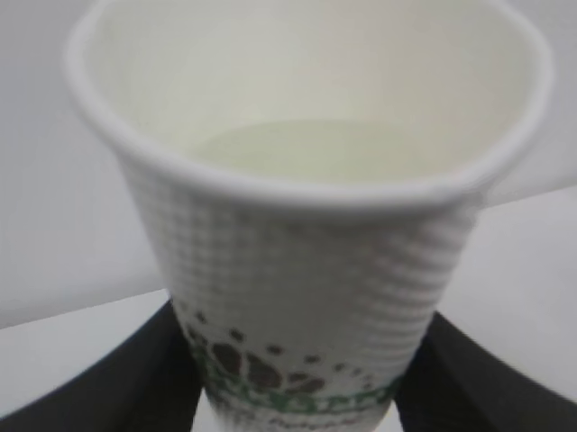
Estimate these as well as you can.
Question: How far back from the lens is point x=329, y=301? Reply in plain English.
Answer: The camera is 6cm from point x=329, y=301.

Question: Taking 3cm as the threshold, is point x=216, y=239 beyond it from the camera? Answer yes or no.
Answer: yes

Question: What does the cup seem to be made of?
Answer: It seems to be made of paper.

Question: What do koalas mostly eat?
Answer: Koalas mostly eat eucalyptus leaves.

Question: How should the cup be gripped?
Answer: Gently, so it isn't crushed

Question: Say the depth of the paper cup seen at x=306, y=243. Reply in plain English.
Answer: 6cm or so.

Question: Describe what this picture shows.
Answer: A pale, tapered cup with dark reddish spots near its bottom is seen close up between two dark gripper fingers, against a plain light background.

